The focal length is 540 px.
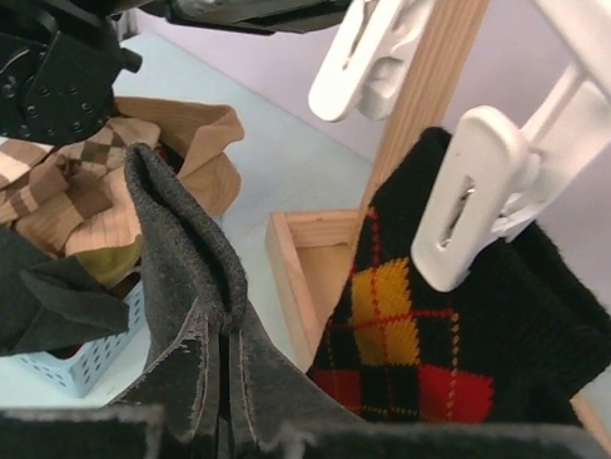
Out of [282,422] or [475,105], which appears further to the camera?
[475,105]

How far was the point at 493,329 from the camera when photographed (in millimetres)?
143

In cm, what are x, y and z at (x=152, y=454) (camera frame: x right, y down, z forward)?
(-1.0, 1.4, 3.2)

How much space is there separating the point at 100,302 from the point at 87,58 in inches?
7.83

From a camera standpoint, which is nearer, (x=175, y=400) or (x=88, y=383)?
(x=175, y=400)

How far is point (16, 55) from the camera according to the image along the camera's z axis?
0.765ft

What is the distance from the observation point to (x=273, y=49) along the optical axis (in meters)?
0.777

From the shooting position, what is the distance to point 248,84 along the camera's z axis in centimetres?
84.2

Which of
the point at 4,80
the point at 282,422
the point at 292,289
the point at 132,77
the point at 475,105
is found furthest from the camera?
the point at 132,77

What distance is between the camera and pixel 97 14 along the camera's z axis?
9.88 inches

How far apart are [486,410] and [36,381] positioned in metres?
0.443

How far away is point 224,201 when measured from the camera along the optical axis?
1.675 ft

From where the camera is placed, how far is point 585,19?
0.108m

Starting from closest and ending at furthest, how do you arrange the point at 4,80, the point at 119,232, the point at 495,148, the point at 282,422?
1. the point at 282,422
2. the point at 495,148
3. the point at 4,80
4. the point at 119,232

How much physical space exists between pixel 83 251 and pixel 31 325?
7.4 cm

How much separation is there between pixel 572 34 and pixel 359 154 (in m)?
0.670

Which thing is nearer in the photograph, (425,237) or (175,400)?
(175,400)

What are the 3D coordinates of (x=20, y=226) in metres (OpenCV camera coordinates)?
(-0.229, -0.003, 0.408)

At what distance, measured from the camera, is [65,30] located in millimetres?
234

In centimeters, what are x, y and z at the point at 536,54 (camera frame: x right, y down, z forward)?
(22.6, -17.3, 57.6)

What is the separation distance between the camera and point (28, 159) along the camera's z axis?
475 millimetres

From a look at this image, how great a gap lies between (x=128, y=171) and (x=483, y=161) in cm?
9.4
